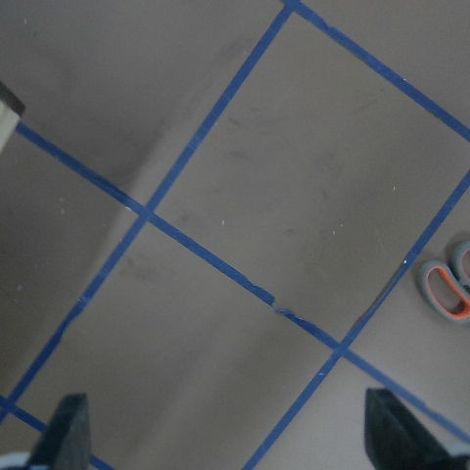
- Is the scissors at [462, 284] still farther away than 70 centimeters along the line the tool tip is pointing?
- no
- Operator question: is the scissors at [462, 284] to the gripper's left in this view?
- no
